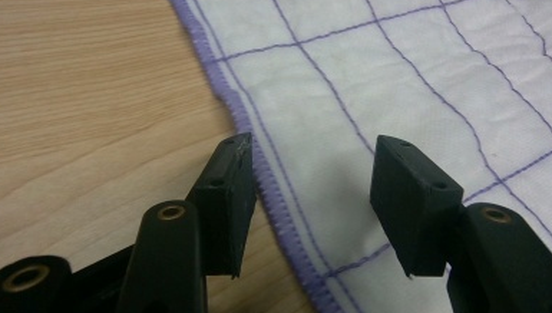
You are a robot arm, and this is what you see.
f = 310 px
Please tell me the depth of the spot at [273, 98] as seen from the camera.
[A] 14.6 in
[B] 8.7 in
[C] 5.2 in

C

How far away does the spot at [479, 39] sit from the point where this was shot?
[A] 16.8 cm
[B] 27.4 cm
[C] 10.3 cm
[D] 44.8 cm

A

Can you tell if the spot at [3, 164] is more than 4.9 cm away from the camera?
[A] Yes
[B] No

A

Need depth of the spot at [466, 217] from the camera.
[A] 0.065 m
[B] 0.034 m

A

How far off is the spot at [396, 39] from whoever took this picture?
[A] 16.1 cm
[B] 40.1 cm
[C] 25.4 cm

A

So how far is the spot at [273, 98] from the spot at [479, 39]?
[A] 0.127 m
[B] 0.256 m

A

